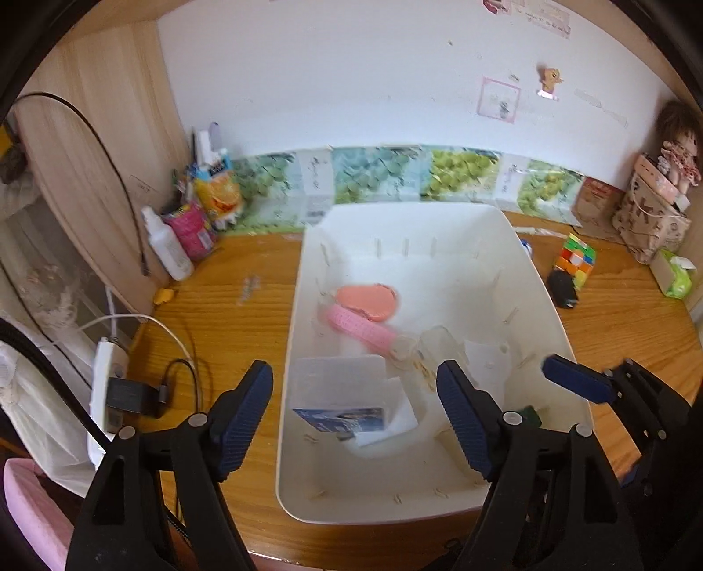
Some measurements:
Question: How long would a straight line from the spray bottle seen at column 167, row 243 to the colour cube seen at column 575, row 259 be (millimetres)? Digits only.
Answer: 595

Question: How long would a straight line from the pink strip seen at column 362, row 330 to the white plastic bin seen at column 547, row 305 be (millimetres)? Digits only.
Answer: 191

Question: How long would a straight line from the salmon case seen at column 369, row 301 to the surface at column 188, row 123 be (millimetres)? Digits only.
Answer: 448

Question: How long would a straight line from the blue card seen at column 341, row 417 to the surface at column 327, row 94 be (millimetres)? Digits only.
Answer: 423

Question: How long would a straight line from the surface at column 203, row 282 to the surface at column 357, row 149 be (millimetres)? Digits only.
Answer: 328

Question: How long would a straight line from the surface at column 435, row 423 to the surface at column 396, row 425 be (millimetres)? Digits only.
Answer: 50

